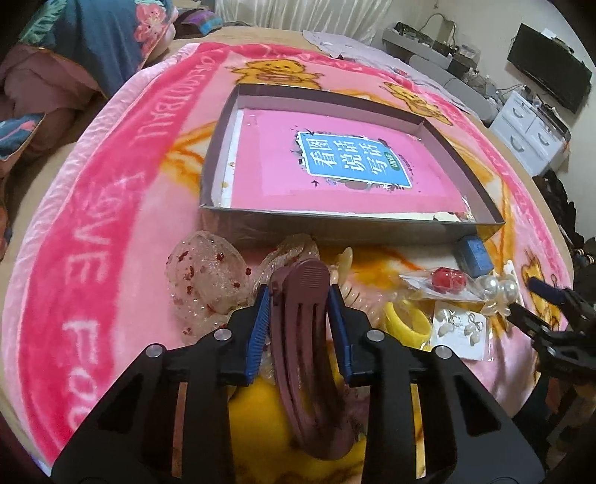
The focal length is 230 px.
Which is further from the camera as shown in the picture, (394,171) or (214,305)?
(394,171)

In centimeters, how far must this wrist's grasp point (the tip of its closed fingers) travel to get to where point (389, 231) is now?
7.8

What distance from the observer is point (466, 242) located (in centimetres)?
17.7

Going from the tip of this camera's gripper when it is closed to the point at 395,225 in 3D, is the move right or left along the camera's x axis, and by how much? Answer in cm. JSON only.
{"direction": "right", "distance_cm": 6.6}

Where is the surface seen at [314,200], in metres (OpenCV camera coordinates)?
(0.015, -0.031, 0.190)

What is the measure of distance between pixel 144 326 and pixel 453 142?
0.560 m

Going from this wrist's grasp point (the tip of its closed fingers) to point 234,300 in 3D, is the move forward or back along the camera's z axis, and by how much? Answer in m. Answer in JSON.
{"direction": "back", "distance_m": 0.026}

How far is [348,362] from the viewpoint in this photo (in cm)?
6.4

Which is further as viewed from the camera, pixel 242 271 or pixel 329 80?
pixel 329 80

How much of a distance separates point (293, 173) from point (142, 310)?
0.165 meters

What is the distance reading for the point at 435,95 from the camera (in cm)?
61.0

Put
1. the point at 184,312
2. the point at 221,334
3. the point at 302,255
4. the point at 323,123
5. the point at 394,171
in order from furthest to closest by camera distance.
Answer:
the point at 323,123
the point at 394,171
the point at 302,255
the point at 184,312
the point at 221,334

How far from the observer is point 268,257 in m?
0.126

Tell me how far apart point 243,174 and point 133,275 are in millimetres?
125

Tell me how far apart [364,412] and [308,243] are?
0.100 meters

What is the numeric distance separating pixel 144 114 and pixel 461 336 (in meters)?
0.436

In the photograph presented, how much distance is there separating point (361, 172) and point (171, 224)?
185 millimetres

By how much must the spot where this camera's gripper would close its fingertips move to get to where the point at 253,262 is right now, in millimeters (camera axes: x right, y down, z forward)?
(-29, -18, 19)

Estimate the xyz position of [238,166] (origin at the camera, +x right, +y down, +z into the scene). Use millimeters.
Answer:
(-54, -64, 199)

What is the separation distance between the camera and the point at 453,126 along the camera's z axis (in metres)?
0.453

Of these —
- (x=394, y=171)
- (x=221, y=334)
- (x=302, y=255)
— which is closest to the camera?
(x=221, y=334)

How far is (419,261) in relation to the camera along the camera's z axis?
176 millimetres

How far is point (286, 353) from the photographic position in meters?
0.096

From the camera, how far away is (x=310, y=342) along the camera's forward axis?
0.324 ft

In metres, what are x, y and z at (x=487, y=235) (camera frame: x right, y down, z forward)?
(0.212, -0.002, 0.191)

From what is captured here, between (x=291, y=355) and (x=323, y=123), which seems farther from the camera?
(x=323, y=123)

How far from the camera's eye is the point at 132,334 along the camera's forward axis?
0.340 feet
